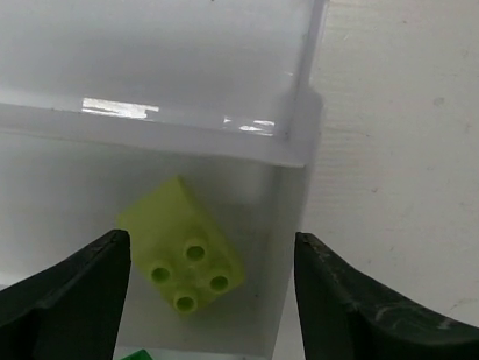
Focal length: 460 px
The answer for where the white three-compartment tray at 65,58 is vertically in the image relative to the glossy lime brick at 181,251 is up.
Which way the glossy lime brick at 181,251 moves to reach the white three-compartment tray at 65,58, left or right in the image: left.
